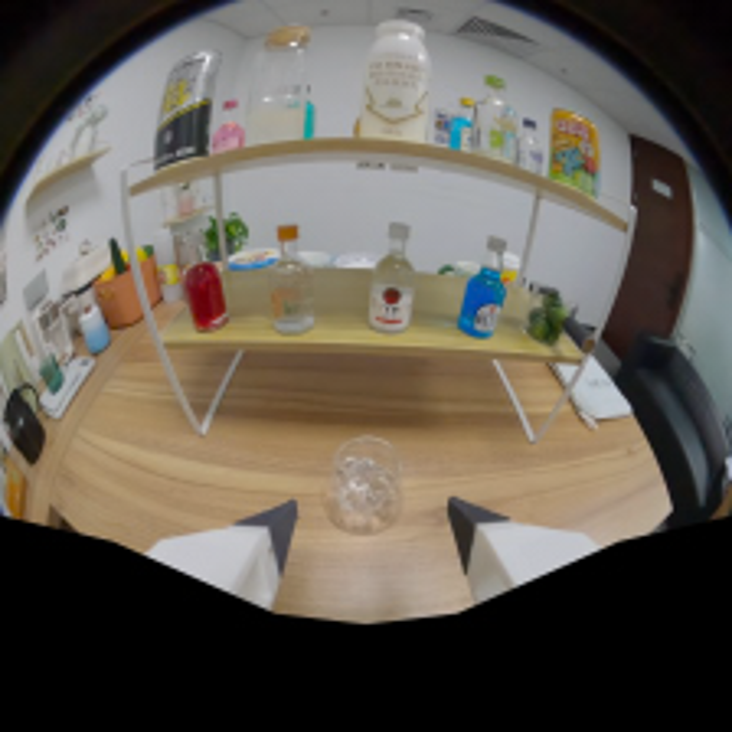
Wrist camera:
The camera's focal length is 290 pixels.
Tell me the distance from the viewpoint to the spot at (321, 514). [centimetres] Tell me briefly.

The depth at the spot at (321, 514) is 27.9 cm.

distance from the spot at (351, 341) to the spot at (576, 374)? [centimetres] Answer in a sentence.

The segment joining the spot at (351, 341) and the spot at (576, 374) has a length of 26.5 cm.

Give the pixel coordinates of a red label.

(390, 282)

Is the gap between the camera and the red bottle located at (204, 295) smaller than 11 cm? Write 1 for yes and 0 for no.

0

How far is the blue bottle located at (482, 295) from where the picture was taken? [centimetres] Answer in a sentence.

Relative to the camera, the blue bottle located at (482, 295) sits at a depth of 24.3 cm.

